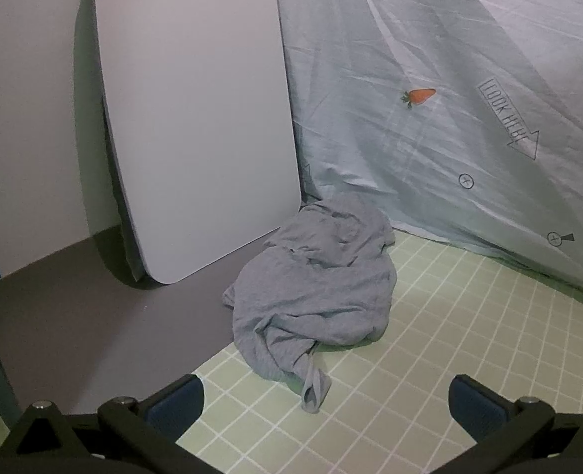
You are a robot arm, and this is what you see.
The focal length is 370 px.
<question>Tell me how far into the scene the green checked mat at (501, 326) sits, measured from the camera. Tell me briefly.</question>
<answer>Estimated at 479 mm.</answer>
<question>Give me the depth of the white board at (192, 117). Tell me briefly.</question>
<answer>Close to 627 mm.</answer>
<question>Which of these two is further from the camera: the surface at (137, 211), the surface at (277, 179)? Answer in a sentence.</question>
<answer>The surface at (277, 179) is further away.</answer>
<question>How far is the carrot-print sheet at (526, 77) from where the picture was taken? Answer in a sentence.</question>
<answer>The camera is 494 mm from the carrot-print sheet at (526, 77).</answer>
<question>How far away does the crumpled grey garment at (317, 286) sit from the point where this was shot? Tell me briefly.</question>
<answer>540 mm.</answer>
<question>Check whether the surface at (519, 322) lies at a greater depth than the surface at (136, 159).</question>
<answer>No.</answer>
